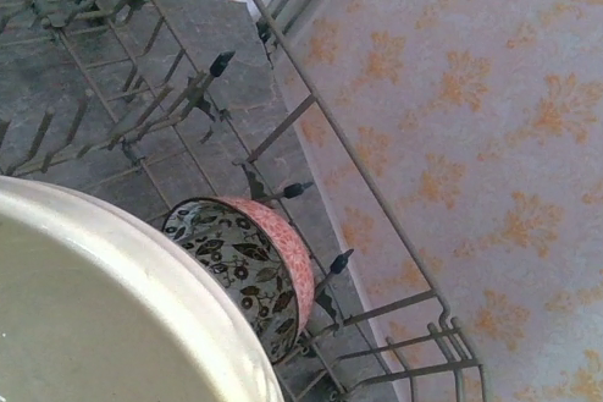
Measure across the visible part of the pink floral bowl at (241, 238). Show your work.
Physical size ≈ 9.8 cm
Edges: (202, 198), (305, 322)
Size in pixels = √((305 − 202)² + (322 − 198)²) = 161 px
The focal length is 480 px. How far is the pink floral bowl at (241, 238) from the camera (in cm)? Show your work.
Depth = focal length × physical size ÷ size in pixels = 480 × 9.8 ÷ 161 = 29.2 cm
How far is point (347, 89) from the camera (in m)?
0.53
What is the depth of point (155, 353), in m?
0.11
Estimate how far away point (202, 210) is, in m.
0.29
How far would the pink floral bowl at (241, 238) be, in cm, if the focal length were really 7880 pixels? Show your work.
Depth = focal length × physical size ÷ size in pixels = 7880 × 9.8 ÷ 161 = 479.7 cm
